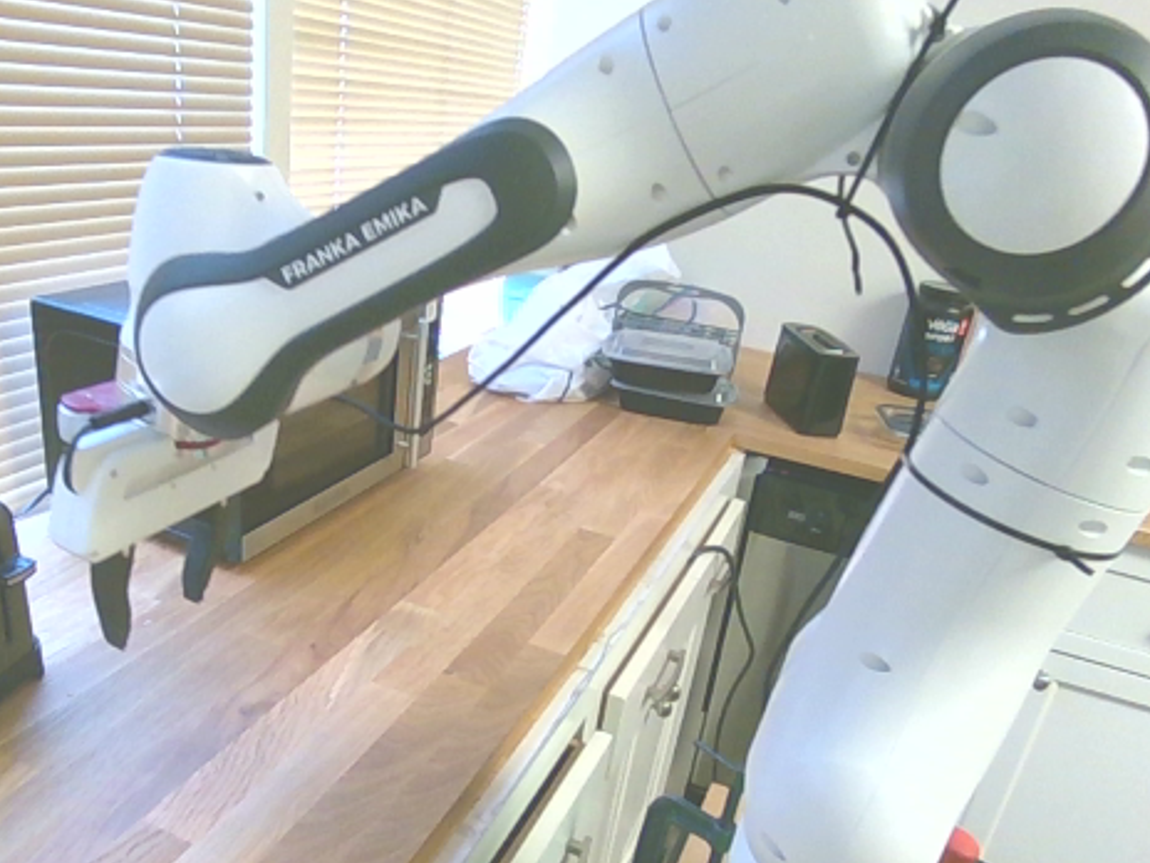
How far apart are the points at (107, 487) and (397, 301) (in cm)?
24.9
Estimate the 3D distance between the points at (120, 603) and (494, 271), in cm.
37.8
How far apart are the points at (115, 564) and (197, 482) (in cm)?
8.1
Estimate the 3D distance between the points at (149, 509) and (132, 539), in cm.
2.3
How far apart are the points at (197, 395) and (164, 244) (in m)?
0.133
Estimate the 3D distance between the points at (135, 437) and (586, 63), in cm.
35.8
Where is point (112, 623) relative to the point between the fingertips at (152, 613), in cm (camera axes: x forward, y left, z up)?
-5.3, 1.0, -0.3
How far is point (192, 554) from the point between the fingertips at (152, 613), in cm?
5.5
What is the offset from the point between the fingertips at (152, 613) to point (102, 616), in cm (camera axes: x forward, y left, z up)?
-5.2, 1.7, 0.3
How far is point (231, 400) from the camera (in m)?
0.499
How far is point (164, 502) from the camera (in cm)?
66.4
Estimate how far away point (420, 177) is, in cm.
44.8
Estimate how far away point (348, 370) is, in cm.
56.8
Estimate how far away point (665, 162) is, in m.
0.448
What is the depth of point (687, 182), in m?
0.455
